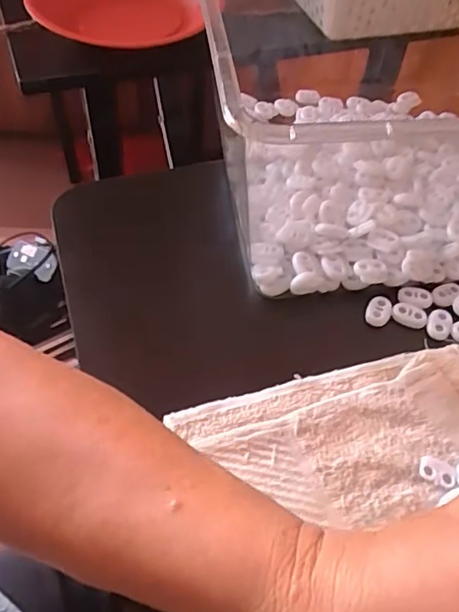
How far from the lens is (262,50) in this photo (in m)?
0.58

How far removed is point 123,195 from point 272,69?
27.8 cm

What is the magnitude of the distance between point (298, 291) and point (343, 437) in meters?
0.10

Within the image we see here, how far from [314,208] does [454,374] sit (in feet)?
0.49

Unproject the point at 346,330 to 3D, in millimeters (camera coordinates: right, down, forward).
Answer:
(75, 15, 359)

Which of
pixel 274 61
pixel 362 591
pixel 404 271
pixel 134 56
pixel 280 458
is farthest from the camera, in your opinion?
pixel 274 61

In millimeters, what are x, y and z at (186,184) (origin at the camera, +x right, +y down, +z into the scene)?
(-32, -92, 425)

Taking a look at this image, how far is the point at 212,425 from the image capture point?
302 mm

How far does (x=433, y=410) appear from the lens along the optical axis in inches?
12.06

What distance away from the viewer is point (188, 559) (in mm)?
206

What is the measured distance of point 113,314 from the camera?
0.38 m

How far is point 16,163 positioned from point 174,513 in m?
1.53

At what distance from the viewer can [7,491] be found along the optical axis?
0.780 feet

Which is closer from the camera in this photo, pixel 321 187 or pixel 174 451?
pixel 174 451

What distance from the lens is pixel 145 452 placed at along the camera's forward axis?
0.767 ft

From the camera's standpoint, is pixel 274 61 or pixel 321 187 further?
pixel 274 61

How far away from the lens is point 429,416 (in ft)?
1.00

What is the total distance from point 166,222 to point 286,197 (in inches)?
3.50

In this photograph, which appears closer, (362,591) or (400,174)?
(362,591)

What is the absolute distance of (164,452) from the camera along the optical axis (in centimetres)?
23.4

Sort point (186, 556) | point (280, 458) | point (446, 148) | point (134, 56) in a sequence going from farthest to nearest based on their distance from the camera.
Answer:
point (134, 56) > point (446, 148) > point (280, 458) > point (186, 556)

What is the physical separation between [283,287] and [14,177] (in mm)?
1416

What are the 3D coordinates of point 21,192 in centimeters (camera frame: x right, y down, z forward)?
(-58.2, -32.0, 160.0)
